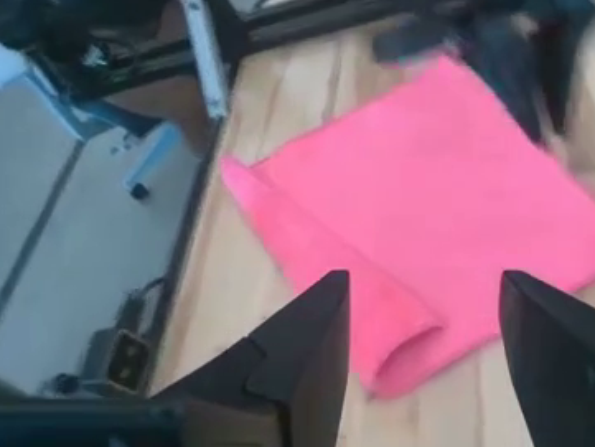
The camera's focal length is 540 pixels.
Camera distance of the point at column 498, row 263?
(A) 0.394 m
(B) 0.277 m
A
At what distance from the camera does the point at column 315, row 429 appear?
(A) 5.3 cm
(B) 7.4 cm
B
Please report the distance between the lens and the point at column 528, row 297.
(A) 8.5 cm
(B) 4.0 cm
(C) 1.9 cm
A
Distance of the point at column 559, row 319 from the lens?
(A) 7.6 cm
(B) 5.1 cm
A
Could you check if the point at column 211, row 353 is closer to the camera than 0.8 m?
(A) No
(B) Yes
B
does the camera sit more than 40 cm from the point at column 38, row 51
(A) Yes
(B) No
A
